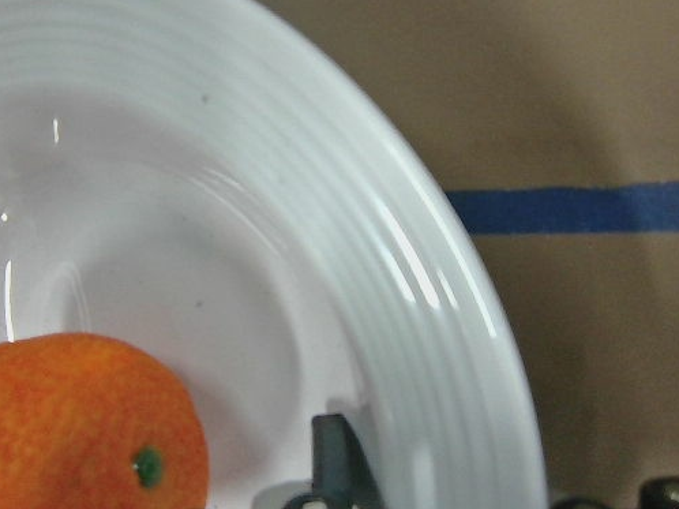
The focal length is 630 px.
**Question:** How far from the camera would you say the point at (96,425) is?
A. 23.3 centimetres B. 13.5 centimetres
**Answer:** B

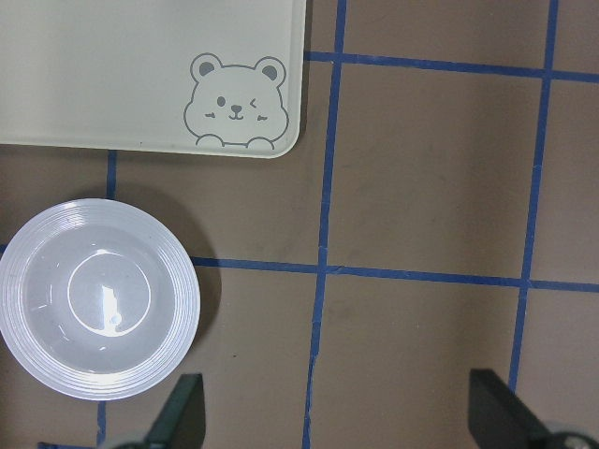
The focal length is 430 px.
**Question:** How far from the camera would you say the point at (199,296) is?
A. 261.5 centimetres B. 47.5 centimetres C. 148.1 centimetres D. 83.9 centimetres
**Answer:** B

